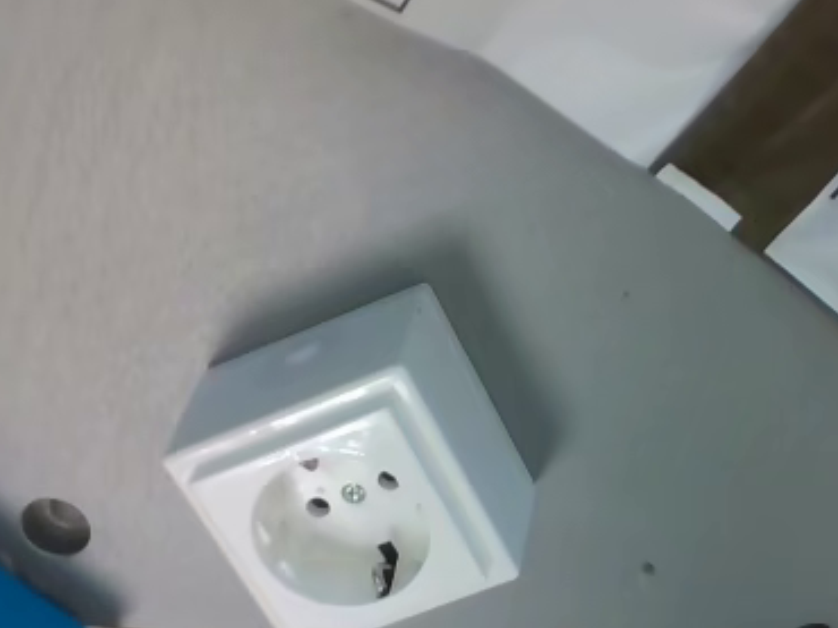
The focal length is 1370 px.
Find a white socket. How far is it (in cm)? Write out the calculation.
Position in the image: (347, 461)
Endpoints: (212, 533), (496, 420)
Apparent size = √((496 − 212)² + (533 − 420)²) = 306 px
True size ≈ 7.4 cm
Distance = focal length × true size / apparent size = 1370 × 7.4 / 306 = 33.1 cm
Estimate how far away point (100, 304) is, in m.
0.345
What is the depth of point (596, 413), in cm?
35.9
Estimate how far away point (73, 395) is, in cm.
35.7
